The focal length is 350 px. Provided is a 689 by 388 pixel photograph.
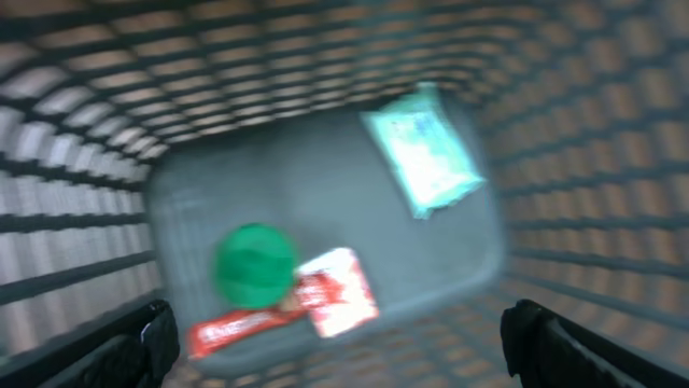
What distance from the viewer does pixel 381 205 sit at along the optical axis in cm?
37.2

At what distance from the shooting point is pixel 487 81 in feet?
1.097

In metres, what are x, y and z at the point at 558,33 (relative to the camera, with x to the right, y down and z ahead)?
(0.157, -0.118, 0.254)

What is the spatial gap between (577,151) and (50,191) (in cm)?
37.7

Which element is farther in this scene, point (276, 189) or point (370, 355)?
point (276, 189)

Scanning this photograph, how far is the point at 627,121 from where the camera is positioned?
238 mm

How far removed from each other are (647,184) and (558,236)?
0.313 ft

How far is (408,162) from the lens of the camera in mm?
352

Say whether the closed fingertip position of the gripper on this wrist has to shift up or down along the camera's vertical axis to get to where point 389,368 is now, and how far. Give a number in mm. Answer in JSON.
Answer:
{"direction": "down", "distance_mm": 109}

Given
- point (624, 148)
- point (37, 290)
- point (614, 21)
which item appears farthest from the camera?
point (624, 148)

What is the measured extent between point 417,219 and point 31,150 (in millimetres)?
317

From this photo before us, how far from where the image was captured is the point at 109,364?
0.070 meters

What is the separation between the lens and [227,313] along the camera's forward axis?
0.339 metres

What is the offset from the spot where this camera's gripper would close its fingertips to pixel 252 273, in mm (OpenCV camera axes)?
(-71, 27, 174)

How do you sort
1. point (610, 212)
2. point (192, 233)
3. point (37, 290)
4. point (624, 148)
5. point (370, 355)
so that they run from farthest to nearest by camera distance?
point (192, 233)
point (370, 355)
point (610, 212)
point (624, 148)
point (37, 290)

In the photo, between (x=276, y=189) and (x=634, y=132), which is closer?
(x=634, y=132)

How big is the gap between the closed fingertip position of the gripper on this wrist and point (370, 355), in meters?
0.243

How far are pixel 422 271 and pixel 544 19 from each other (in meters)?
0.249

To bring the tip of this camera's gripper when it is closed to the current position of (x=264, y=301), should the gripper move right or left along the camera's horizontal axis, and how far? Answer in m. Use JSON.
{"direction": "left", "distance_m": 0.062}

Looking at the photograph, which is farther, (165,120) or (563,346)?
(165,120)

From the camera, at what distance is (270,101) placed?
0.304m

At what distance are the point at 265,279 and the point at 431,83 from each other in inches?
9.79

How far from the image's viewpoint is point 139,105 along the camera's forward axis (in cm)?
24.8

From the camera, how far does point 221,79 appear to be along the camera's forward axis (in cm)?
24.7

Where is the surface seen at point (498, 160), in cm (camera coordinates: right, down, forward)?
(16.1, -3.6, 36.5)

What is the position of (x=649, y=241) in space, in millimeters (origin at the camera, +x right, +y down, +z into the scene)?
(216, 33, 245)
